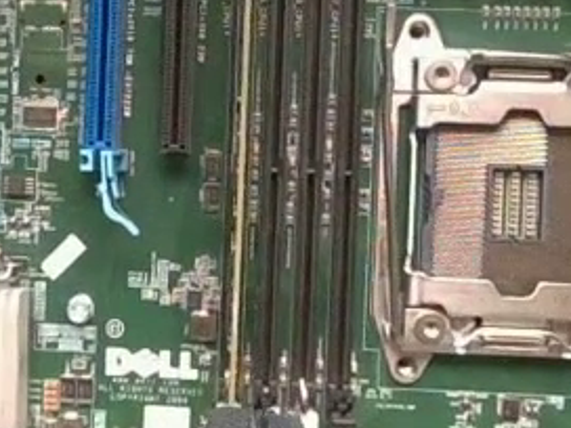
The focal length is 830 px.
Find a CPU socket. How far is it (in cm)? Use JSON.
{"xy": [519, 166], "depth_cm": 22.8}
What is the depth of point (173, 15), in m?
0.23
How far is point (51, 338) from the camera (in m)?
0.24
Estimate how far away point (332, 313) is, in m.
0.23
